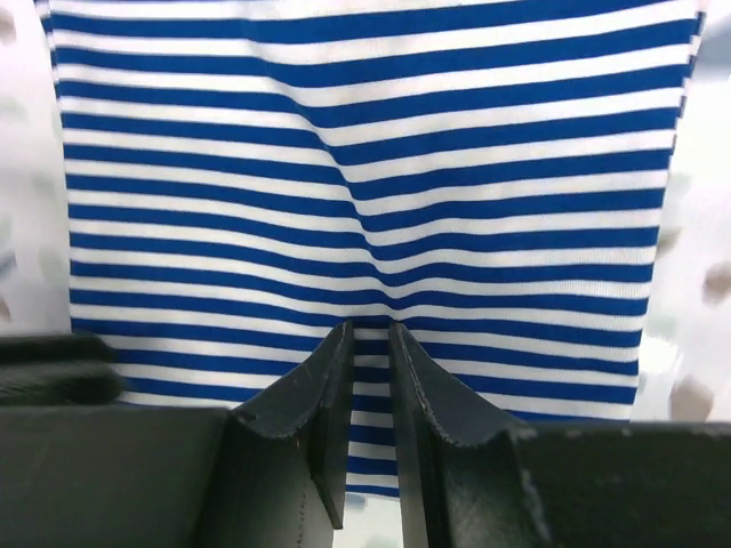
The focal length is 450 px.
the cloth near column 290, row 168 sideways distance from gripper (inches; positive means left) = +1.0
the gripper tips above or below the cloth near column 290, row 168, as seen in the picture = below
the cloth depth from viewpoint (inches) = 5.4
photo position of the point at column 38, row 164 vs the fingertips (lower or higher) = higher
